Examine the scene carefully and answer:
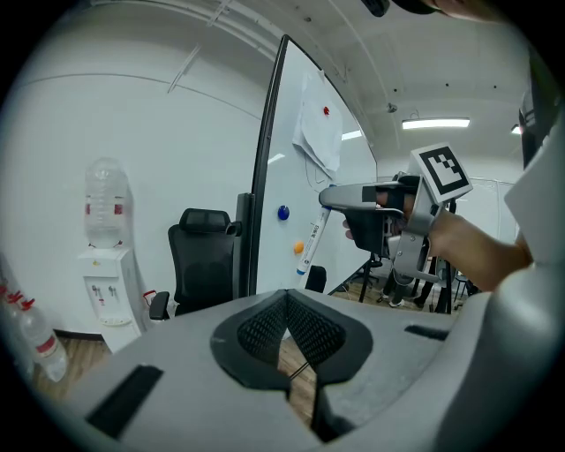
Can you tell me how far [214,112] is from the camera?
2.905ft

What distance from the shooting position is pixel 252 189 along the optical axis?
22.0cm

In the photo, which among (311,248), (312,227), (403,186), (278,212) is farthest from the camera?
(312,227)

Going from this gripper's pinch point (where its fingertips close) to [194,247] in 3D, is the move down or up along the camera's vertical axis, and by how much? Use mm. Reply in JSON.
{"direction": "down", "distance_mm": 108}

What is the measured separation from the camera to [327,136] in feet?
1.183

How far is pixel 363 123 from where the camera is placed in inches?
82.97

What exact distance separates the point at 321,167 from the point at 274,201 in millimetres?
195

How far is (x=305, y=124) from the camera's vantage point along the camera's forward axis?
0.281m

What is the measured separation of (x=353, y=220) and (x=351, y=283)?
2.779 metres

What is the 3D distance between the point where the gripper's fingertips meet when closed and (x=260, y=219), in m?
0.145

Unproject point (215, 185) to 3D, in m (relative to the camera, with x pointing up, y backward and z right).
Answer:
(0.324, -1.017, -0.558)

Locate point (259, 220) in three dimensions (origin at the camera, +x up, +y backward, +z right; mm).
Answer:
(8, -230, -40)

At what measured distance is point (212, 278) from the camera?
908 mm

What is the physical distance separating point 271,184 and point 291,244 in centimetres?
13.8

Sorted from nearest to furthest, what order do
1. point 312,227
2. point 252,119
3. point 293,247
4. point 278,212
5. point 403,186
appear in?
point 403,186 → point 278,212 → point 293,247 → point 312,227 → point 252,119

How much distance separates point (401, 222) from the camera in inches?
5.28

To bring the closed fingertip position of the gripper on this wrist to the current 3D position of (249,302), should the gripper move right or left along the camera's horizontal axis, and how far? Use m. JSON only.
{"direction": "left", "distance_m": 0.031}

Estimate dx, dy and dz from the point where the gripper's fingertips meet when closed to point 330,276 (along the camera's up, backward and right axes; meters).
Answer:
(-0.143, -0.357, 0.170)

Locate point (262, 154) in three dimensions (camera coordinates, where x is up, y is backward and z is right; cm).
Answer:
(12.6, -21.9, -3.6)

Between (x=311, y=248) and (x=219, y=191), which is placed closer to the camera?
(x=311, y=248)

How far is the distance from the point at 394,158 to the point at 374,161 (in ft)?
8.413

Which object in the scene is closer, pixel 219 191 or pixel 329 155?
pixel 329 155

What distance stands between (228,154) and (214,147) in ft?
0.447

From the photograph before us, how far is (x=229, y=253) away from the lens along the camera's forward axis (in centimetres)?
100.0

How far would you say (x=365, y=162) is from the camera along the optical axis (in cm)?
71.3

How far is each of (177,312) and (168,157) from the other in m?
1.122

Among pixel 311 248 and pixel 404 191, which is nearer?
pixel 404 191
